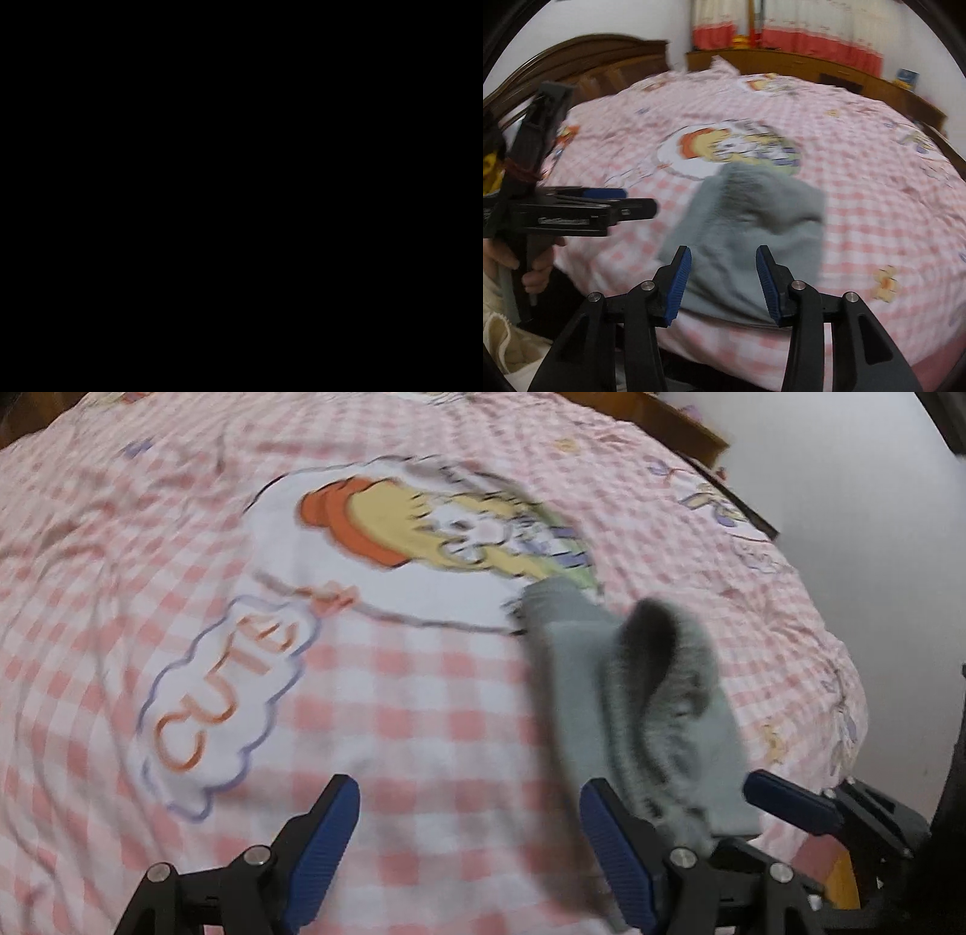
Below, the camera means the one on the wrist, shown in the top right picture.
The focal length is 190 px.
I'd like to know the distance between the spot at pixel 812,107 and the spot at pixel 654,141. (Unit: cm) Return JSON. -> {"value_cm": 51.7}
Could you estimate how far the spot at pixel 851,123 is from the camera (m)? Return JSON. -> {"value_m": 0.471}
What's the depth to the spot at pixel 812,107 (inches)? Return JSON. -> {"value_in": 20.7}
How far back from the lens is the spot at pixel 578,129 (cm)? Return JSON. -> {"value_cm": 49.7}
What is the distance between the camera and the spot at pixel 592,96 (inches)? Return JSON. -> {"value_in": 31.5}
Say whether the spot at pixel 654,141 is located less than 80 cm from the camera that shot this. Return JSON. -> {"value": true}
